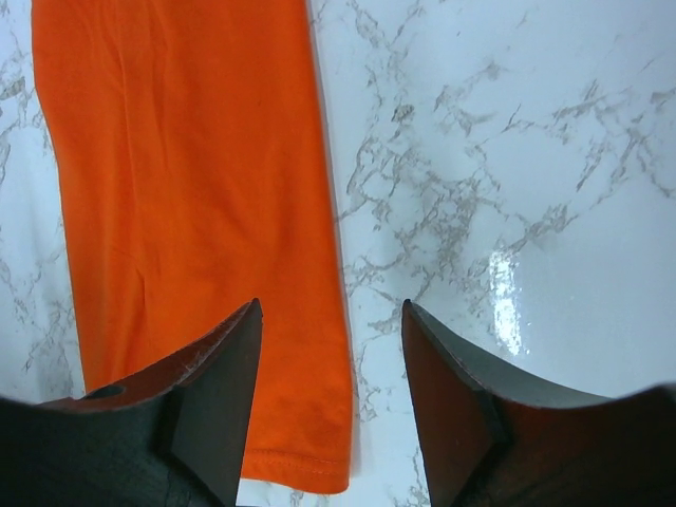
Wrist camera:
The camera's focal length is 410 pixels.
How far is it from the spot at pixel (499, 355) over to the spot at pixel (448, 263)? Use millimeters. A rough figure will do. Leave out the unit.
56

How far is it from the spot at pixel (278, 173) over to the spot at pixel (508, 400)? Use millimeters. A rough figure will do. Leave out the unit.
196

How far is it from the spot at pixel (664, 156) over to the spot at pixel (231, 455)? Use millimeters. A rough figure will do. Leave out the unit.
227

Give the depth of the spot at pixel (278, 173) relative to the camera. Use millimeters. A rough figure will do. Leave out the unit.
237

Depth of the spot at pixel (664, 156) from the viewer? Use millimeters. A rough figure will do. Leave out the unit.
195

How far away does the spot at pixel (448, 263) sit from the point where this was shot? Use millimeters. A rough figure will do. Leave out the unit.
223

